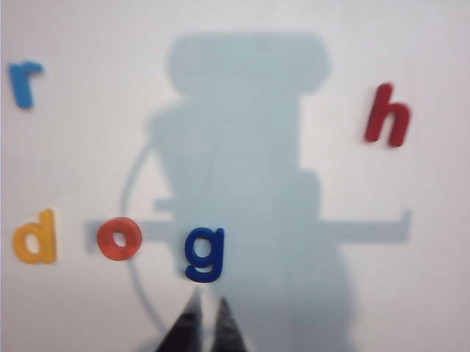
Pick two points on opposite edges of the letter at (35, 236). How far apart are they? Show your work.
Actual size ≈ 2.5 cm
Opposite edges: (13, 236), (54, 236)
Apparent size = 54 - 13 = 41 px
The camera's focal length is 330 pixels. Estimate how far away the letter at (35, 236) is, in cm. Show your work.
Distance from the camera = focal length × actual size / apparent size = 330 × 2.5 / 41 = 20.1 cm
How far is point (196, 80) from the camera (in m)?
0.181
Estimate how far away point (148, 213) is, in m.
0.193
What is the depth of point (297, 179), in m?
0.191
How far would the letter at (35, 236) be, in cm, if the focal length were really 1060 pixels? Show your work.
Distance from the camera = focal length × actual size / apparent size = 1060 × 2.5 / 41 = 64.6 cm
